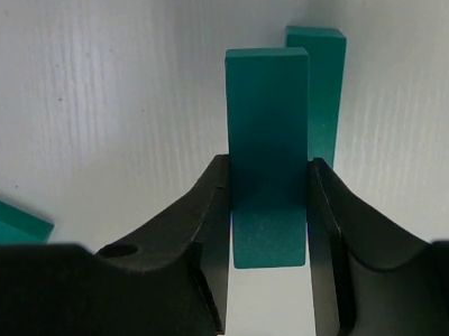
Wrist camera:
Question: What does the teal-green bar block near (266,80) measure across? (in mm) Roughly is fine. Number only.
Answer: 24

